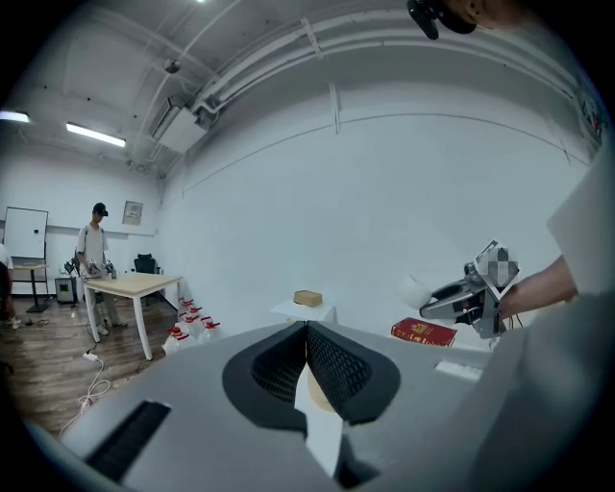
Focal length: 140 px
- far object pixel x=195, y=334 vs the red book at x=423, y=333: pixel x=195, y=334
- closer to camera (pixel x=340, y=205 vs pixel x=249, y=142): pixel x=340, y=205
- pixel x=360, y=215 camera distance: 86.4 cm
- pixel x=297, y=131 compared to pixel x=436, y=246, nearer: pixel x=436, y=246
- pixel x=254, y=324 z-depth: 118.5 cm
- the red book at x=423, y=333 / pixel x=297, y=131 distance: 168.9 cm
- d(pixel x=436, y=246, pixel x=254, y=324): 150.0 cm
